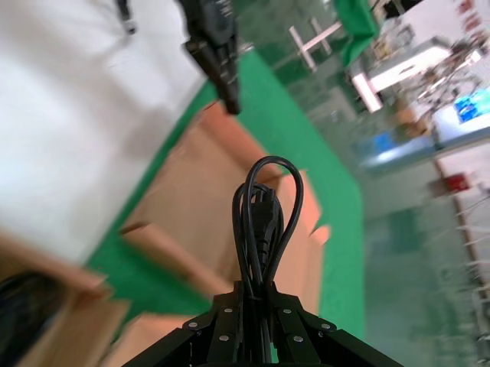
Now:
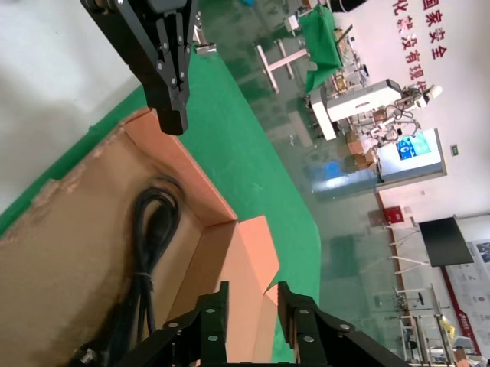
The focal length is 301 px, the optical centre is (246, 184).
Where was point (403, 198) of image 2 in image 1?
[467, 163]
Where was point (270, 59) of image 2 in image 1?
[304, 38]
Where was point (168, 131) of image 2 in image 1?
[232, 111]
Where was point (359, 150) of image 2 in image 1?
[410, 118]
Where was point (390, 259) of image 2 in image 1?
[456, 230]
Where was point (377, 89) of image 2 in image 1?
[422, 50]
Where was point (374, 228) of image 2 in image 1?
[436, 199]
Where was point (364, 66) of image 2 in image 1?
[408, 25]
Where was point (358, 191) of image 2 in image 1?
[413, 161]
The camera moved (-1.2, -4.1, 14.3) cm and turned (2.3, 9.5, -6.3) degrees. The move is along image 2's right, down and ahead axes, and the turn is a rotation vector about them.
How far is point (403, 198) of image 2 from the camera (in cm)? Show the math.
Match in image 1: (467, 163)
Lens distortion: small
Corrected for the turn = (467, 163) rotated by (-2.3, -9.5, 6.3) degrees = (398, 196)
Shift in x = 398 − 403 = -5 px, too small to triangulate
Estimated depth ≈ 623.0 cm
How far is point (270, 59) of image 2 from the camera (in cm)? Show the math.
Match in image 1: (304, 38)
Lens distortion: small
Corrected for the turn = (304, 38) rotated by (-2.3, -9.5, 6.3) degrees = (267, 60)
Shift in x = 267 − 270 = -3 px, too small to triangulate
Estimated depth ≈ 375.3 cm
